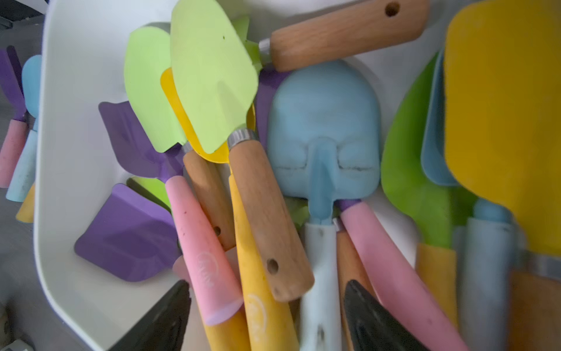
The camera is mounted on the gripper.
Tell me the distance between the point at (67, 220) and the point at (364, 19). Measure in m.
0.269

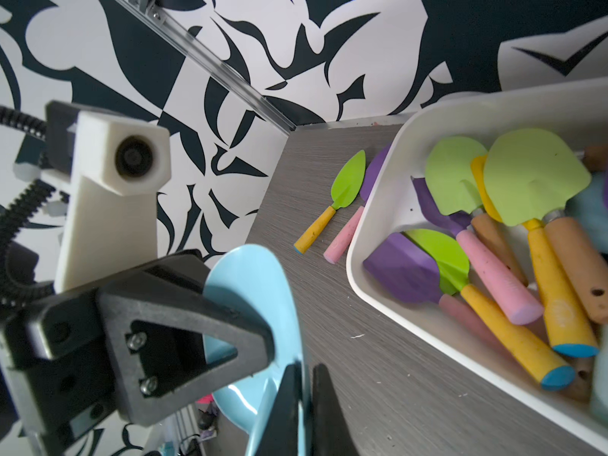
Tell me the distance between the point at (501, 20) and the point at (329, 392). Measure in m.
0.384

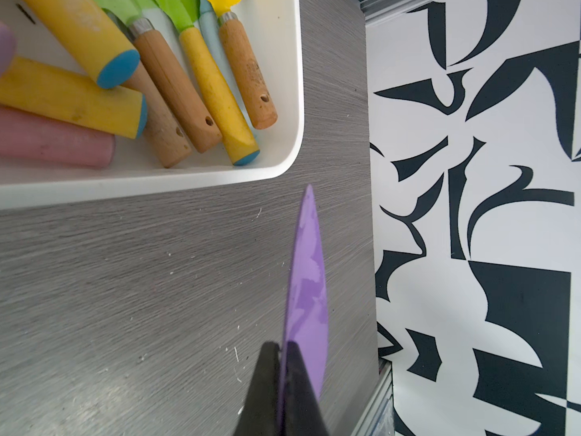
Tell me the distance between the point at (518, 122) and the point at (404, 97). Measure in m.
0.193

